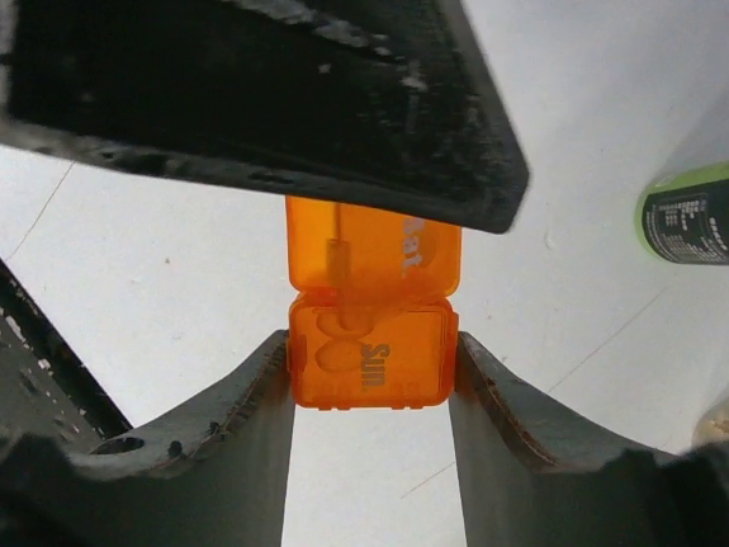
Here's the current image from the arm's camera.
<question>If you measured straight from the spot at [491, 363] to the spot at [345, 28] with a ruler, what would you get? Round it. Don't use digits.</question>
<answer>seven centimetres</answer>
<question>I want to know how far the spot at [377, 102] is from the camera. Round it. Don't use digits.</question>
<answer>eight centimetres</answer>
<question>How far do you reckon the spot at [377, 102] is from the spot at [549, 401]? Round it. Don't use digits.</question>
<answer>six centimetres</answer>
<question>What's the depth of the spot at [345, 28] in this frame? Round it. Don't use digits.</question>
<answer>eight centimetres</answer>
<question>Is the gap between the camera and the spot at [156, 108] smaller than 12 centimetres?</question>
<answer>yes</answer>
